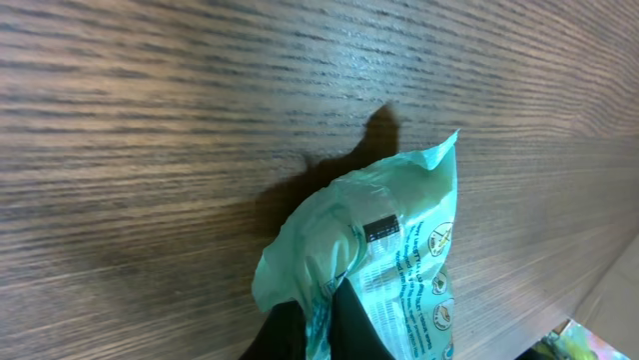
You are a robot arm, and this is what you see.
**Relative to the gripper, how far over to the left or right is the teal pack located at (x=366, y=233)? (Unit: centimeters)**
Right: 1.4 centimeters

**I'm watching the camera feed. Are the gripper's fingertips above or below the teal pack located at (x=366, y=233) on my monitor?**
Below

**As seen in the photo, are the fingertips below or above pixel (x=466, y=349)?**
Above

